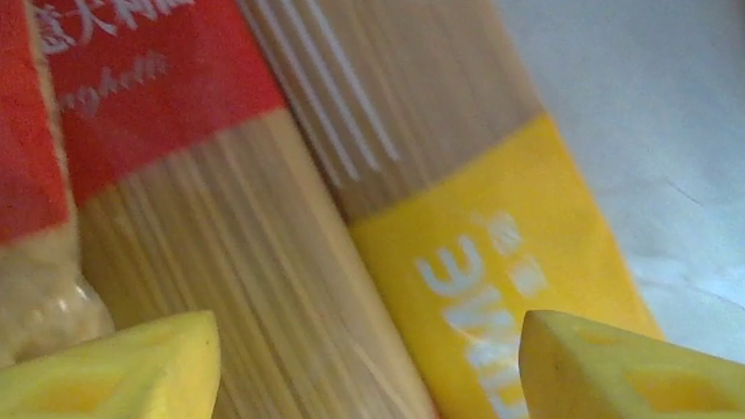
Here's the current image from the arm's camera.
> Assuming the slim yellow-ended pack at 483,220 stays put, should the red spaghetti pack at 169,123 be carried down or up in the picture to reach it?
down
> Answer left or right: which side of the hand is the slim yellow-ended pack at 483,220 on in the photo?
right
> The slim yellow-ended pack at 483,220 stays put; if you carried the red spaghetti pack at 169,123 there, would you move it right or left across the image?
right
> Does the gripper undershoot the slim yellow-ended pack at 483,220 with its fingertips when it advances 10 cm in its pointing direction?
no
